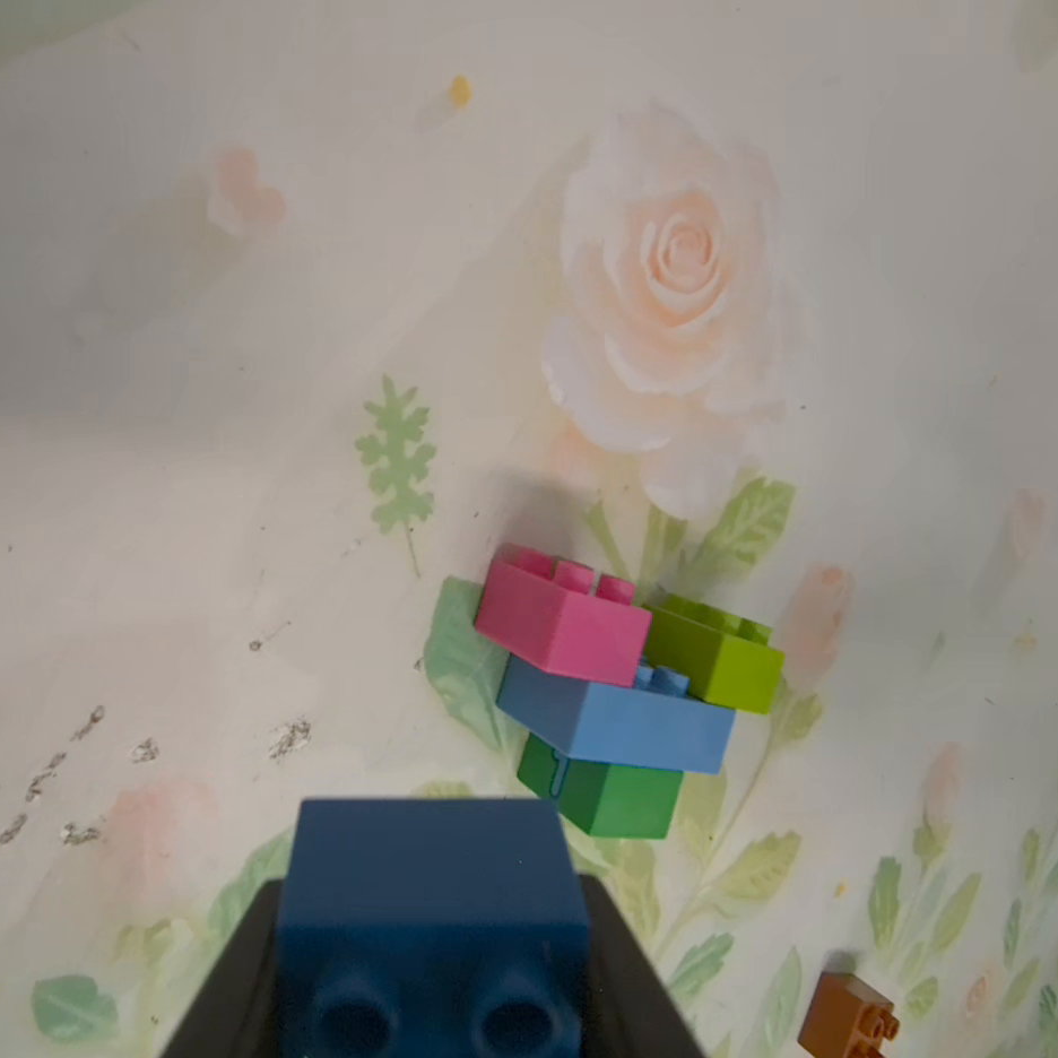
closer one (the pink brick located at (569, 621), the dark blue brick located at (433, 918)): The dark blue brick.
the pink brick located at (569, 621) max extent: 4.3 cm.
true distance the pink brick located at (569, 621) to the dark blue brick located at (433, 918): 11.2 cm.
